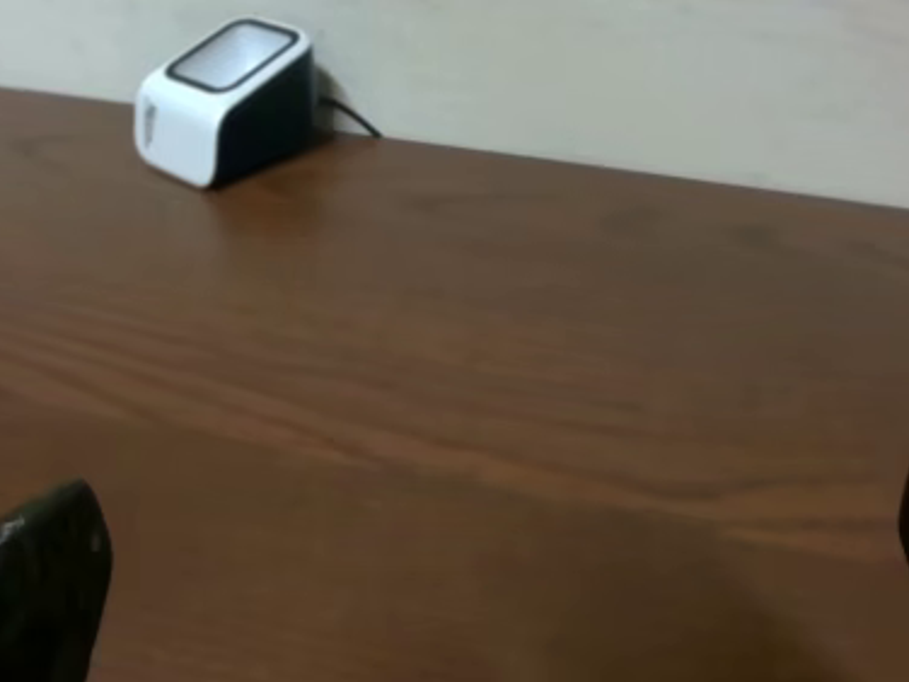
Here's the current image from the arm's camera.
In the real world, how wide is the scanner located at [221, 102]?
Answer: about 0.13 m
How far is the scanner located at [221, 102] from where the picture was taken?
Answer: about 0.50 m
